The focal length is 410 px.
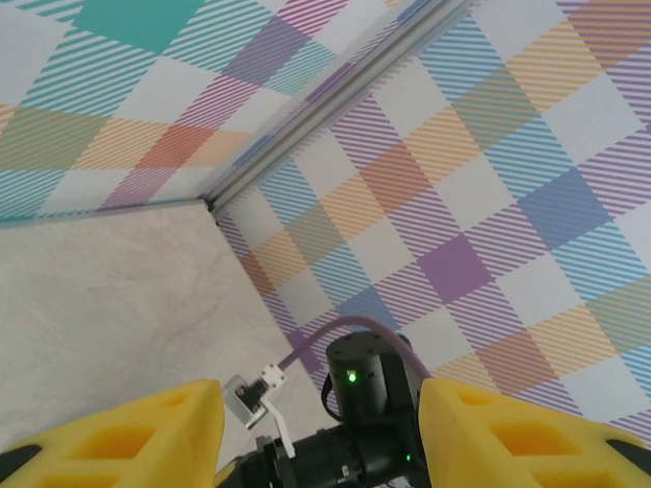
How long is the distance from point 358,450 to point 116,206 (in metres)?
0.477

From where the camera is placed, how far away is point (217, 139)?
0.597 meters

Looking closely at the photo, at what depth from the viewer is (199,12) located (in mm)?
351

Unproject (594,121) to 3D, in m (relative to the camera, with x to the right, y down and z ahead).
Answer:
(0.361, -0.164, 0.553)

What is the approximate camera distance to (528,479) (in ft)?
0.183

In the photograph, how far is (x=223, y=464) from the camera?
1.607ft

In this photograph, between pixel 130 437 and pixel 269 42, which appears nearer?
pixel 130 437

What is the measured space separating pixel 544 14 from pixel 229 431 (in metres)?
0.692

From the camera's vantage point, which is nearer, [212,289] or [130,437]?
[130,437]

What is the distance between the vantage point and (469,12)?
0.586 m

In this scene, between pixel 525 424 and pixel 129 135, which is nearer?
pixel 525 424

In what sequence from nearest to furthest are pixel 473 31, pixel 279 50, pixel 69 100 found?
pixel 69 100 < pixel 279 50 < pixel 473 31

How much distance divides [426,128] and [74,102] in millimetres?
475

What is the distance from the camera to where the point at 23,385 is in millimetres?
371

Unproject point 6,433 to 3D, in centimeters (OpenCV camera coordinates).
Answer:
(-27.3, 16.2, 34.3)

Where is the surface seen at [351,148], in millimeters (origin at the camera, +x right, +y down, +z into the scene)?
(44, -159, 690)

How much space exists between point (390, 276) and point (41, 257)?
50.0 centimetres

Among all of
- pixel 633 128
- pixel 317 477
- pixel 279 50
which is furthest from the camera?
pixel 633 128

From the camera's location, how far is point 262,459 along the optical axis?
32.6 cm

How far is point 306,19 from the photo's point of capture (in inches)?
17.87

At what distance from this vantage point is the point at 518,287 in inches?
24.73

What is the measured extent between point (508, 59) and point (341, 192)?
31.7 cm

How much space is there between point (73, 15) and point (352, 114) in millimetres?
455
